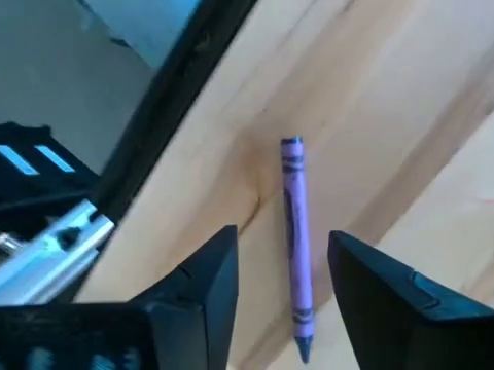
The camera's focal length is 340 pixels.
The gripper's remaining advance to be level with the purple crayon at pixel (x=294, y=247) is 0.021 m.
